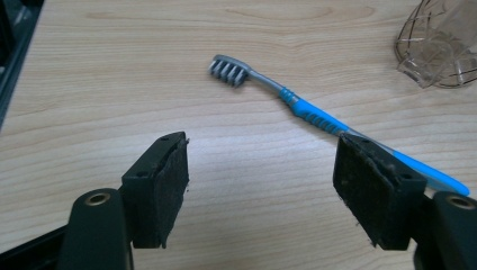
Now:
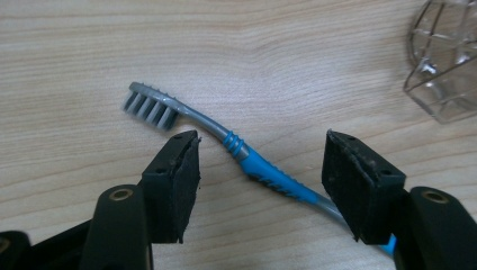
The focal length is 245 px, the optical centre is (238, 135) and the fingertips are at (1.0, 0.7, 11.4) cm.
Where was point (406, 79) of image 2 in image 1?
[397, 66]
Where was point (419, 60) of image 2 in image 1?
[404, 57]
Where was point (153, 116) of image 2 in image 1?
[231, 75]
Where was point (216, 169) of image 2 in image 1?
[273, 114]
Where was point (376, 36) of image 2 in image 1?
[373, 45]
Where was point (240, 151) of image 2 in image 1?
[292, 99]
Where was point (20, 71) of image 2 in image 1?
[132, 48]
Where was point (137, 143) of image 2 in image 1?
[216, 95]
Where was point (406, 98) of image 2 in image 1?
[399, 80]
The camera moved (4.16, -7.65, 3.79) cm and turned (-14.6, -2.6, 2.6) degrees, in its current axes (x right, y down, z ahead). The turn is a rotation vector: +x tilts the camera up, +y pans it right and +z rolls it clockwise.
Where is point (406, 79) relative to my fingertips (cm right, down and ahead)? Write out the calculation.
Same point in image 1: (397, 66)
Lens distortion: small
Without the rotation = (397, 66) rotated by (14.6, 2.6, -2.6) degrees = (429, -21)
Disparity in y = -21 − 79 = -100 px
Pixels from centre = -21 − 135 = -156 px
Depth = (focal length × move down − pixels from centre × move ahead) ÷ disparity = (245 × (-7.65) − (-156) × 3.79) ÷ (-100) = (-1874.25 − (-591.24)) ÷ (-100) = -1283.01 ÷ (-100) = 12.8 cm
Right of the camera = (x − centre x) × depth ÷ focal length = (406 − 238) × 12.8 ÷ 245 = 8.8 cm
Down from the camera = (y − centre y) × depth ÷ focal length = (79 − 135) × 12.8 ÷ 245 = -2.9 cm
Offset = (right, down, depth) − fingertips = (8.8, -2.9, 12.8) − (1.0, 0.7, 11.4) = (7.8, -3.6, 1.4) cm
If I closed now, would that point be between the fingertips? no
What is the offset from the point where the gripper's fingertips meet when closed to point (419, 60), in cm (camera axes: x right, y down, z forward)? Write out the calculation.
Same point in image 1: (404, 57)
Lens distortion: small
Without the rotation = (404, 57) rotated by (14.6, 2.6, -2.6) degrees = (439, -34)
Disparity in y = -34 − 60 = -94 px
Pixels from centre = -34 − 135 = -169 px
Depth = (focal length × move down − pixels from centre × move ahead) ÷ disparity = (245 × (-7.65) − (-169) × 3.79) ÷ (-94) = (-1874.25 − (-640.51)) ÷ (-94) = -1233.74 ÷ (-94) = 13.1 cm
Right of the camera ≈ 9.8 cm
Down from the camera ≈ -4.1 cm
Offset = (right, down, depth) − fingertips = (9.8, -4.1, 13.1) − (1.0, 0.7, 11.4) = (8.8, -4.8, 1.7) cm
If I closed now, would that point be between the fingertips? no
